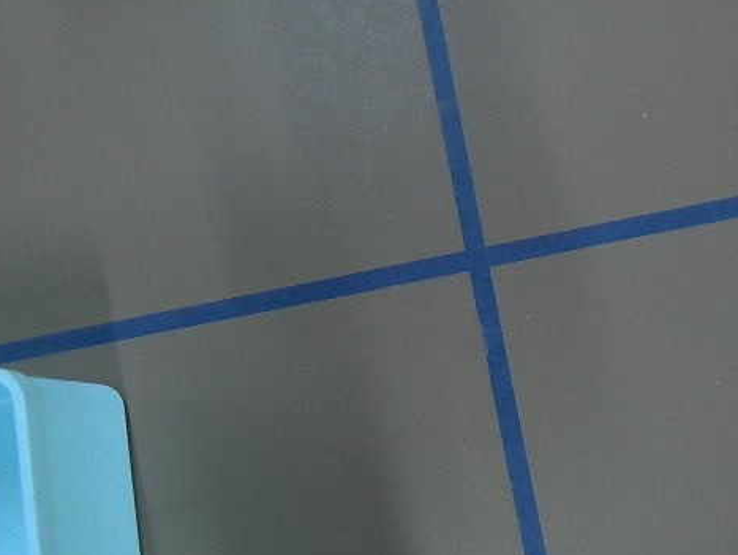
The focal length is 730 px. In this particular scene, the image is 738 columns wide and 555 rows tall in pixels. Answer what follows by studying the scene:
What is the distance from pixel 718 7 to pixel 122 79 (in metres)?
0.310

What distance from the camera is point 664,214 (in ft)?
1.184

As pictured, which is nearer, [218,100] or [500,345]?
[500,345]

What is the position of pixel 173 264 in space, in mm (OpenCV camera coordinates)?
(-102, -6, 381)

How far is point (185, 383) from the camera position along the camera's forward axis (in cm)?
37.4

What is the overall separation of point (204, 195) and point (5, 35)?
14.3 cm

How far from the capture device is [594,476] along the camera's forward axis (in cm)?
35.0

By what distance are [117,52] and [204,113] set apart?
0.193 ft

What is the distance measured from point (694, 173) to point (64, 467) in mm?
321

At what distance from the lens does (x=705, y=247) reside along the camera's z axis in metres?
0.357

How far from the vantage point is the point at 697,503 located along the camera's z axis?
34.4 cm

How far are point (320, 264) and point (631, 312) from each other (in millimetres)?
158

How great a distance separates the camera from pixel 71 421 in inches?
12.24

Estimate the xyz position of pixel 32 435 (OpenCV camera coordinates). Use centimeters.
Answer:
(-12.6, 5.9, 27.5)

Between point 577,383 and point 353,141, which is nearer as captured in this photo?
point 577,383

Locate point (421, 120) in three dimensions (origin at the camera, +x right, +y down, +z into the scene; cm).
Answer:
(2.7, -8.0, 37.8)

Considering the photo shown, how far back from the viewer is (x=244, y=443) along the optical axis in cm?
36.8

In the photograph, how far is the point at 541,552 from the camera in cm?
34.8

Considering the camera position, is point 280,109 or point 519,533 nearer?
point 519,533

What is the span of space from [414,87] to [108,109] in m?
0.163

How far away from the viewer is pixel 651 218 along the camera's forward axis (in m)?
0.361
